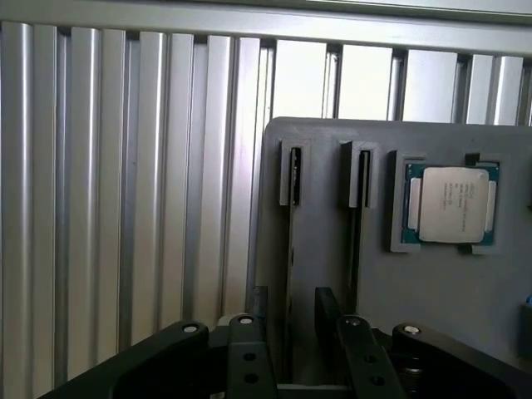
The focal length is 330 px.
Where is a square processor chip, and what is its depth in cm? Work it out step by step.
Location: (450, 201)
Endpoints: (405, 202), (494, 205)
Apparent size = sqrt((494 - 405)^2 + (205 - 202)^2) = 89 px
Real size: about 5.1 cm
Distance from the camera = focal length * real size / apparent size = 330 * 5.1 / 89 = 18.9 cm
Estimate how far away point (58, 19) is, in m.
0.19
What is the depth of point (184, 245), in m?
0.20
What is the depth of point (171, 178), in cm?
20.0
